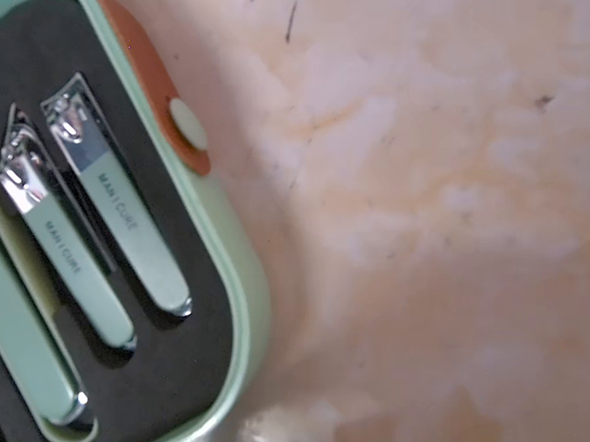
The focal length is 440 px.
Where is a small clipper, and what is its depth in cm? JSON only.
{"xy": [72, 111], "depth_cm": 10.3}
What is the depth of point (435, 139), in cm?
9.2
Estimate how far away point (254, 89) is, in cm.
10.3
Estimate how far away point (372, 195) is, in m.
0.096
